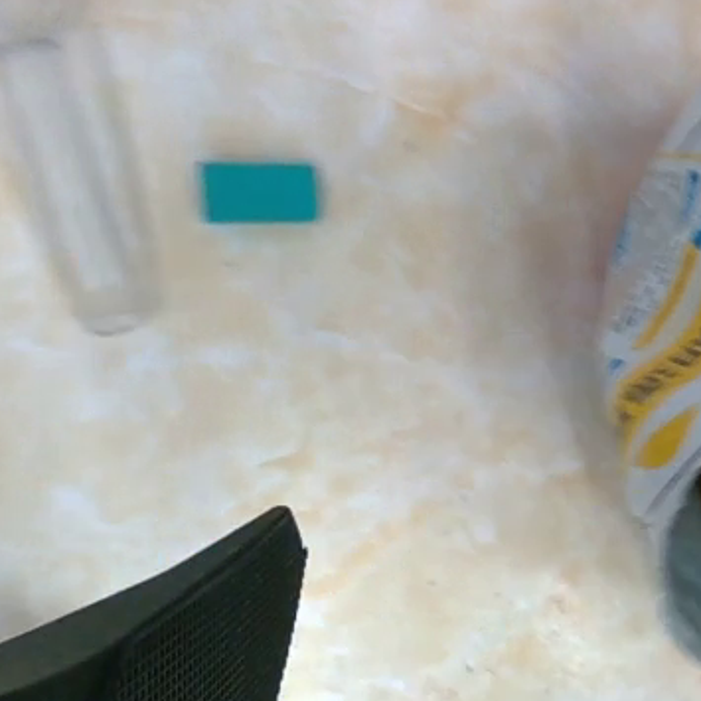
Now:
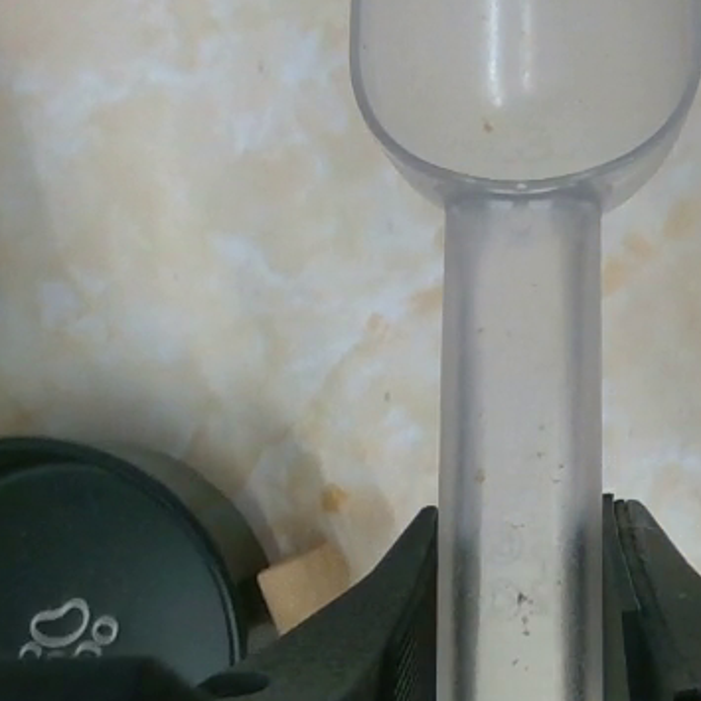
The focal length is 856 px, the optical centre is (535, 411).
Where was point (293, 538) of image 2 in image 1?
out of view
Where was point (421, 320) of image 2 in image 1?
hidden
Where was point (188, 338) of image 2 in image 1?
[16, 565]
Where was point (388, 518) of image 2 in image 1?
out of view
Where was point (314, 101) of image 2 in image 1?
[156, 389]
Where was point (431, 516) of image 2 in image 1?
moved
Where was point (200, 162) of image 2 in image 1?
[48, 423]
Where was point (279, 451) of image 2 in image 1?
hidden
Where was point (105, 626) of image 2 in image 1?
out of view
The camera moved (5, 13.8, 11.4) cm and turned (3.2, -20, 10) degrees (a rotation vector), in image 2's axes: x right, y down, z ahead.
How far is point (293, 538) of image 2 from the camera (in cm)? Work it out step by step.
Match in image 1: out of view, so can't triangulate
Estimated depth ≈ 29.2 cm
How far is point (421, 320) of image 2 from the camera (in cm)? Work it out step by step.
Match in image 1: hidden, so can't triangulate
Estimated depth ≈ 29.6 cm
